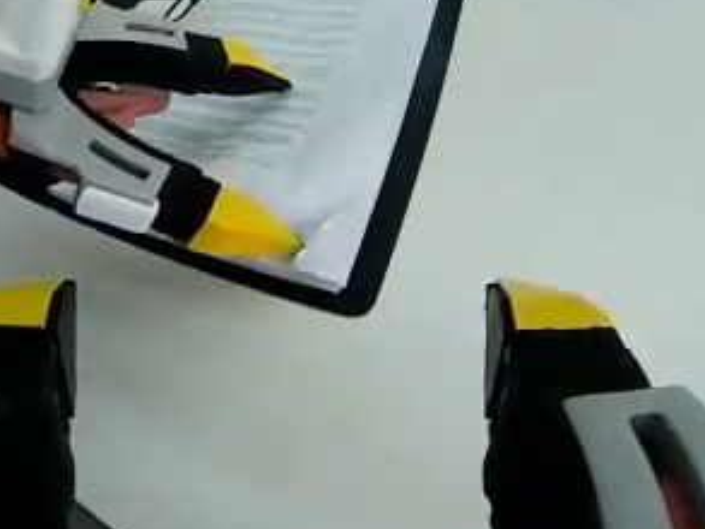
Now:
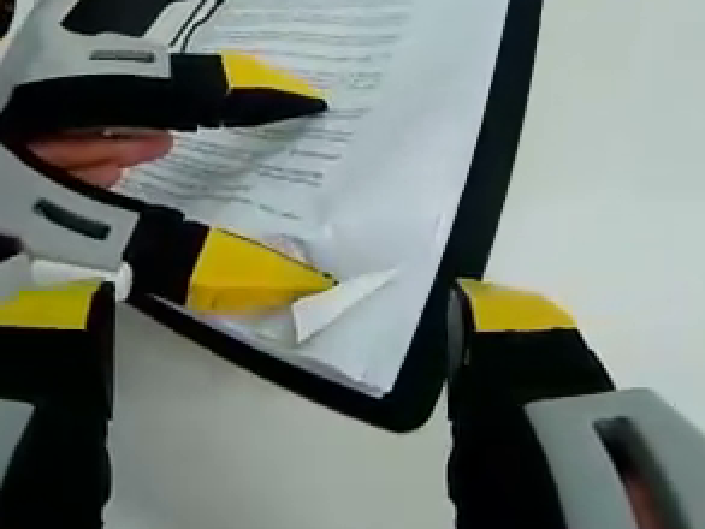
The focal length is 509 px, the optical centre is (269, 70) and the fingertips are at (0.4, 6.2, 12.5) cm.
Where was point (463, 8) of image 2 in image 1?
[395, 25]
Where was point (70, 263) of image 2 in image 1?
[117, 194]
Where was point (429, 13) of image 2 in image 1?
[369, 27]
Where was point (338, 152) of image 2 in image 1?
[300, 124]
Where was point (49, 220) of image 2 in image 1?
[100, 157]
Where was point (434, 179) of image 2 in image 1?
[371, 146]
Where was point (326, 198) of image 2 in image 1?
[294, 155]
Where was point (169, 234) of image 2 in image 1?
[194, 186]
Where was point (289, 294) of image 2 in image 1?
[278, 244]
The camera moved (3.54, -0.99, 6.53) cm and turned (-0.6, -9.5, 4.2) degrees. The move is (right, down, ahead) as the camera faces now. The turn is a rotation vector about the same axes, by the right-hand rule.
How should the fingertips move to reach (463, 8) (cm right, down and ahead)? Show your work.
Match in image 1: (395, 25)
Lens distortion: too large to triangulate
Depth by eye ≈ 22.6 cm
Right of the camera ≈ 9.1 cm
Down from the camera ≈ -2.9 cm
Offset = (right, down, depth) - fingertips = (9.1, -2.9, 22.6) - (0.4, 6.2, 12.5) = (8.7, -9.1, 10.1) cm
Between the fingers? no
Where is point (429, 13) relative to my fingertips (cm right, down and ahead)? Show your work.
Match in image 1: (369, 27)
Lens distortion: too large to triangulate
Depth by eye ≈ 23.4 cm
Right of the camera ≈ 7.7 cm
Down from the camera ≈ -2.7 cm
Offset = (right, down, depth) - fingertips = (7.7, -2.7, 23.4) - (0.4, 6.2, 12.5) = (7.3, -8.9, 10.9) cm
Between the fingers? no
